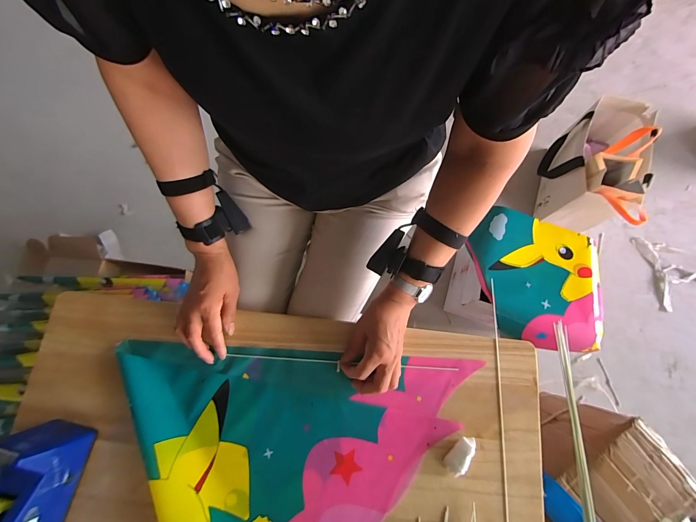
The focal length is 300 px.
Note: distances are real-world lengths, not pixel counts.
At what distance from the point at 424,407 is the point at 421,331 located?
112 mm

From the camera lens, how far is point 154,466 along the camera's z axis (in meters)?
0.41

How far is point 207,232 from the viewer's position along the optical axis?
1.421 ft

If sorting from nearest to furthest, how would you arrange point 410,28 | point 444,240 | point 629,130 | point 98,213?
point 410,28 → point 444,240 → point 629,130 → point 98,213

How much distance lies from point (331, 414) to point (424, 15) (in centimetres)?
47.0

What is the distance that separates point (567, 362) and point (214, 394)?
0.66 meters

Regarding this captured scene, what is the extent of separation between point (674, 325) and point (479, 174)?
1.20 meters

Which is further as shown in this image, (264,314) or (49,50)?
(49,50)

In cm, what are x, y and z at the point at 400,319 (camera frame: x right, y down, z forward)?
(7.6, 8.3, 42.9)

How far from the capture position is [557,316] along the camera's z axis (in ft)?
2.35

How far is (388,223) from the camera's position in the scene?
1.595 feet

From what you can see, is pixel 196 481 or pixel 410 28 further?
pixel 196 481

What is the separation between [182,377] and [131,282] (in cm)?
62.1

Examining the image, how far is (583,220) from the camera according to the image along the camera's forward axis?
37.64 inches

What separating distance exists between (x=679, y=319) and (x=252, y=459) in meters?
1.38

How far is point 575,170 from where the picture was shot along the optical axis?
2.837 feet

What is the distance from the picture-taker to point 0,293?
0.96 metres

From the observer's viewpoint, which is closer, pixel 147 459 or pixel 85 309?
pixel 147 459

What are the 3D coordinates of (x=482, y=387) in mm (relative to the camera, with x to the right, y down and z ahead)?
(207, 196, 461)

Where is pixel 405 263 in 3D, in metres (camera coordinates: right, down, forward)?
(0.079, 0.004, 0.410)

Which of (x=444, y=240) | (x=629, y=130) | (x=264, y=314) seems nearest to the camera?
(x=444, y=240)

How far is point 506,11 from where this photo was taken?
18.3cm

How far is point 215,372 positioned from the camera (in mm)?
461
